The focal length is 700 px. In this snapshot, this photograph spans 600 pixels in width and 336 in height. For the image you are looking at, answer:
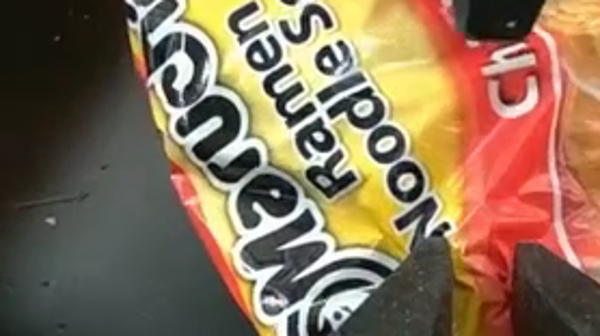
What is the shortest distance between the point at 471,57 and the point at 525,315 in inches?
1.50

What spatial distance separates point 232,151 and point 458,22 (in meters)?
0.039

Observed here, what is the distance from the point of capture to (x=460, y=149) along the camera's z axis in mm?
99

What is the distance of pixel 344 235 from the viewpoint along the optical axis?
10.2 cm

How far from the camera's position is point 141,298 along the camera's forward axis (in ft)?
0.469

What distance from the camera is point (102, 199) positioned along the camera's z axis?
0.519 feet

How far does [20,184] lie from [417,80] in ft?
0.339

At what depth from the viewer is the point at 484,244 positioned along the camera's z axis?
0.094 m

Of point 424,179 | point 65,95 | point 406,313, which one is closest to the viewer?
point 406,313

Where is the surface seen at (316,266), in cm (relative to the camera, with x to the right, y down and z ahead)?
(0.3, 1.4, 10.3)

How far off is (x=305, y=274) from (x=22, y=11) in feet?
0.435

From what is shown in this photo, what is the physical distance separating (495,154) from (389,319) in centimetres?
3.3

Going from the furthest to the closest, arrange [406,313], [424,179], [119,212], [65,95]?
[65,95]
[119,212]
[424,179]
[406,313]

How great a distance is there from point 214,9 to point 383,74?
2.9 centimetres

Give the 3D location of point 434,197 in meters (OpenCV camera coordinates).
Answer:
(0.019, 0.004, 0.098)

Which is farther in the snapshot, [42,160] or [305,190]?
[42,160]

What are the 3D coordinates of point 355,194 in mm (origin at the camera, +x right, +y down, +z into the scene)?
(8, 4, 102)

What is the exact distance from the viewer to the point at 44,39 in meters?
0.190

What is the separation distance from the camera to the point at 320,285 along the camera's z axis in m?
0.102

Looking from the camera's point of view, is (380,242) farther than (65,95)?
No

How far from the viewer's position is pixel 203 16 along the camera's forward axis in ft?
0.371

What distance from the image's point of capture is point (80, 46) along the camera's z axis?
0.608ft
